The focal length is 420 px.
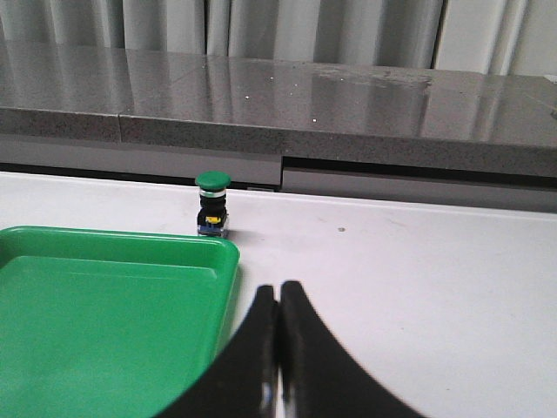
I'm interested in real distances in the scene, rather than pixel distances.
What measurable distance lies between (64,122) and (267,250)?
0.348 m

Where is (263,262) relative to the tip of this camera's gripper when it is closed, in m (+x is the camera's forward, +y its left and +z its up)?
(0.341, 0.021, -0.036)

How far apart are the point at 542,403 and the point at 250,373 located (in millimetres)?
333

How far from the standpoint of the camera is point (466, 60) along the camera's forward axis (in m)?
1.090

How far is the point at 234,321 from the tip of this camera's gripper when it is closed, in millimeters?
273

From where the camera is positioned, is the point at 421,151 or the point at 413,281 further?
the point at 421,151

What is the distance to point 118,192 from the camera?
1.944ft

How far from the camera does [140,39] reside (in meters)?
1.138

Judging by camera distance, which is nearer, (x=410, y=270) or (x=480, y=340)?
(x=480, y=340)

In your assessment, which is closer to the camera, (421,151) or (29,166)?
(421,151)

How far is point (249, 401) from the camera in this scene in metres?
0.065

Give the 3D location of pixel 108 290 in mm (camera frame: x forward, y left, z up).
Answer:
(406, 164, -86)

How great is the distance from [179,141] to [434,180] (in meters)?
0.357

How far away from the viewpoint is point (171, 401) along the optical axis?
0.993 ft

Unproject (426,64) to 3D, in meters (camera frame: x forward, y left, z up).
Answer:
(1.111, -0.375, 0.349)

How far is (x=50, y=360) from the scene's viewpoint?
330 millimetres

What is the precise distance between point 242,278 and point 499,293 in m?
0.257

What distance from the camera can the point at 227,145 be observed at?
1.917 feet

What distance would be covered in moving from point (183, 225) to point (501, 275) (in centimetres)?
36.0

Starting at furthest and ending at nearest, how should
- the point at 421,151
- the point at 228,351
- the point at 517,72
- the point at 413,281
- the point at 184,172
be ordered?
the point at 517,72 → the point at 184,172 → the point at 421,151 → the point at 413,281 → the point at 228,351

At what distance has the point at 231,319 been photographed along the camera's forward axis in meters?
0.378

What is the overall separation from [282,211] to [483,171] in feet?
0.884

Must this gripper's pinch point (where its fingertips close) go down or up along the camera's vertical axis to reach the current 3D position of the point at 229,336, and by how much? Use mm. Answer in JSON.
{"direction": "down", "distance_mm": 83}

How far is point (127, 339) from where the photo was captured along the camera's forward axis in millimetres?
353

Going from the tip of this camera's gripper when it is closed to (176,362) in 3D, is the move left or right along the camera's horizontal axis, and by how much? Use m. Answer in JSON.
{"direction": "left", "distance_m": 0.083}

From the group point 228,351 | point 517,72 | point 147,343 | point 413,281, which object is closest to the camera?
point 228,351

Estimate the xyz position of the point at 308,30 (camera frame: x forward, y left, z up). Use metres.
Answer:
(1.120, -0.070, 0.442)
